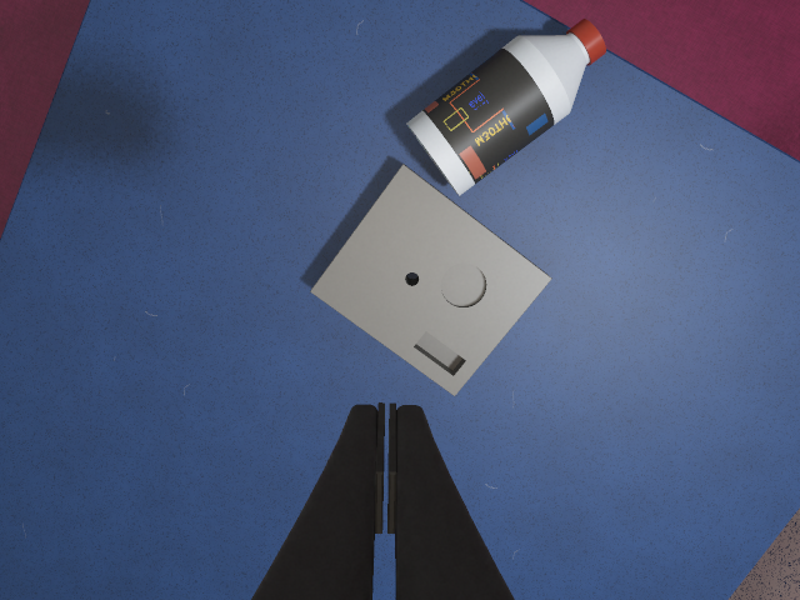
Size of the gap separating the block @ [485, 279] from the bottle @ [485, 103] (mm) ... 7 millimeters
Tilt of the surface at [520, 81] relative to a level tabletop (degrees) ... 11 degrees
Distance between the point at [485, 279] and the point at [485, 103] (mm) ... 140 millimeters
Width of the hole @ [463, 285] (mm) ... 37 millimeters
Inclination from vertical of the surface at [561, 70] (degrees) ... 53 degrees
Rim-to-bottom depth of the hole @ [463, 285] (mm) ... 5 millimeters
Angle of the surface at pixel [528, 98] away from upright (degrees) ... 80 degrees
